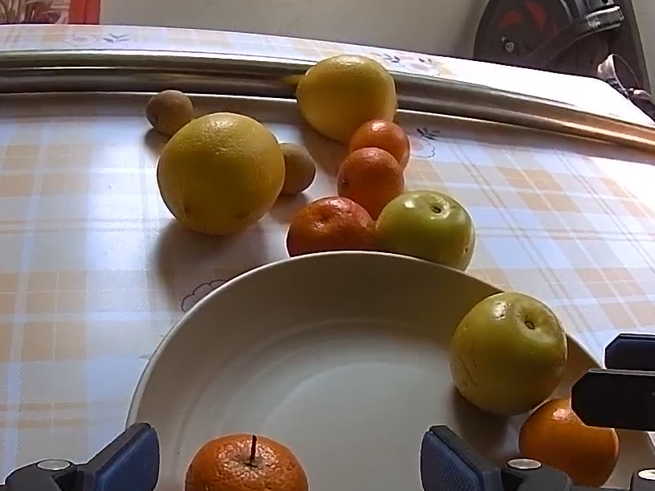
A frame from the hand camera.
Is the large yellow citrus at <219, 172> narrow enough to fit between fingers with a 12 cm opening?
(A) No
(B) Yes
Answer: (B) Yes
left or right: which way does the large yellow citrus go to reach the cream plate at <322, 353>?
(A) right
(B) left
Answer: (A) right
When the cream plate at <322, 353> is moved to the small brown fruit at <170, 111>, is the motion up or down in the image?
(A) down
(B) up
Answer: (B) up
